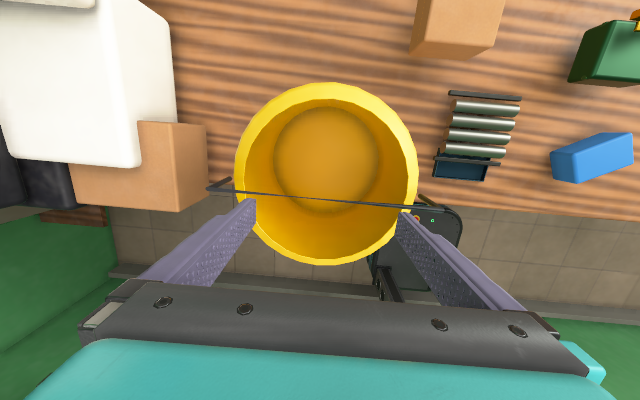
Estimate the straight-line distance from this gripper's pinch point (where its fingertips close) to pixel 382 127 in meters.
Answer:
0.426

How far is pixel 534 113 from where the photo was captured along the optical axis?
699 mm

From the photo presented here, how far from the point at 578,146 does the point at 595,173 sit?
0.091 metres

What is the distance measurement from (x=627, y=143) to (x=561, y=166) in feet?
0.485

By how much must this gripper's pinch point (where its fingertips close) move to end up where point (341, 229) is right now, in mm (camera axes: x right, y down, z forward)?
(56, 70, 448)

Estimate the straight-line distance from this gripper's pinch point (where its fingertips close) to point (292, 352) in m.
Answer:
0.153

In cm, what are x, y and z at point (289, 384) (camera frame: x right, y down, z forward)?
(-0.6, 3.9, 4.8)

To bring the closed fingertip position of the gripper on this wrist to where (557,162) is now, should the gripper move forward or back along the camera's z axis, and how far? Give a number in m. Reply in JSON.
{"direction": "forward", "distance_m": 0.505}

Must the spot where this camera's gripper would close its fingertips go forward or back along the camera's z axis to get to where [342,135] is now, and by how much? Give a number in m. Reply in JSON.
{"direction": "forward", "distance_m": 0.520}

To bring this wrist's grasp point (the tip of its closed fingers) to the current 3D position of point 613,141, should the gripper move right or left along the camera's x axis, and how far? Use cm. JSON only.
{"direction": "right", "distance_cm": 83.0}

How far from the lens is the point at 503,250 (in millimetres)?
1625

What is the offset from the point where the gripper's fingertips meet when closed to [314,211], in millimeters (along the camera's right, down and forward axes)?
(-26, 25, 597)

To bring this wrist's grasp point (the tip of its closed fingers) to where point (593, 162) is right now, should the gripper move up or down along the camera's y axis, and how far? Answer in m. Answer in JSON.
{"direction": "up", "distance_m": 0.126}

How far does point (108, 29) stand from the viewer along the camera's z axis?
477mm

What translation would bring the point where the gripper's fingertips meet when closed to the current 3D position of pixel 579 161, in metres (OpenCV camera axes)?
(0.754, -0.129, 0.453)

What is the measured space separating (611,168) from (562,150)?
0.126 m

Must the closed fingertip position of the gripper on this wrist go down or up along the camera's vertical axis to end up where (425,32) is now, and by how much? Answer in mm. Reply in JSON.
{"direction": "up", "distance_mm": 393}

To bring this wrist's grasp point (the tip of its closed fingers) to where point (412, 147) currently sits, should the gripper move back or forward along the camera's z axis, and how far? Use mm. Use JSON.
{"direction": "forward", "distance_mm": 201}

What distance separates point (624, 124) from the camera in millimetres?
702

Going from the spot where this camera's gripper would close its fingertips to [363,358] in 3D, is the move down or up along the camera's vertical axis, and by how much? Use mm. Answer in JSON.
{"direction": "down", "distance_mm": 24}
